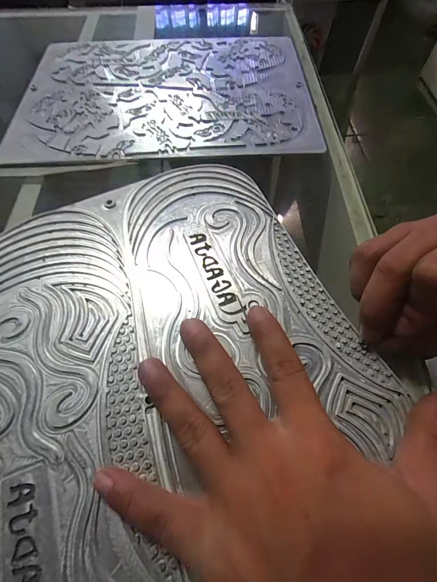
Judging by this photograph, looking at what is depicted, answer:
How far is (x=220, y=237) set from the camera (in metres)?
0.212

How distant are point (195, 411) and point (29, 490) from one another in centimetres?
8.4

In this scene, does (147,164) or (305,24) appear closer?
(147,164)

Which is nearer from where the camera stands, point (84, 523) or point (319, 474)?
point (319, 474)

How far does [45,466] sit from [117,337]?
6.8cm

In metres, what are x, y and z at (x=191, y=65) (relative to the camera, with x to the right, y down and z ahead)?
(-0.029, -0.243, 0.313)

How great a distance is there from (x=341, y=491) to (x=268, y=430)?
0.034 m

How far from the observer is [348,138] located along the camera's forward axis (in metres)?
1.374

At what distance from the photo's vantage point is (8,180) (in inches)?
9.89

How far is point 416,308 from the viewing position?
150mm

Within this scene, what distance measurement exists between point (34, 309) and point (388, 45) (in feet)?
7.946

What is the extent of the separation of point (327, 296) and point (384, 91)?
2.078m

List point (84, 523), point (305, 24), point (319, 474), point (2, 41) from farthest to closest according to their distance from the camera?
point (305, 24) → point (2, 41) → point (84, 523) → point (319, 474)

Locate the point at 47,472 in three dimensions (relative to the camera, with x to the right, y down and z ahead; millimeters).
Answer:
(-81, 86, 150)

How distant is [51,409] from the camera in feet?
0.533

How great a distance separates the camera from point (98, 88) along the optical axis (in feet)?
0.973

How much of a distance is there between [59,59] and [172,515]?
0.429 m

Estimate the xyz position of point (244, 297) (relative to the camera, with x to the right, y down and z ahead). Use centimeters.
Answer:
(1.6, 0.3, 18.9)

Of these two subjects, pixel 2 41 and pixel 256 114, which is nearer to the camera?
pixel 256 114

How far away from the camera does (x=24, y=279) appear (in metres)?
0.198

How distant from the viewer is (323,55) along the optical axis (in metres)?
1.575

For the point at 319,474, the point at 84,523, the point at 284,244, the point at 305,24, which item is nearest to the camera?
the point at 319,474

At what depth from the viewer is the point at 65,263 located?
0.204 meters
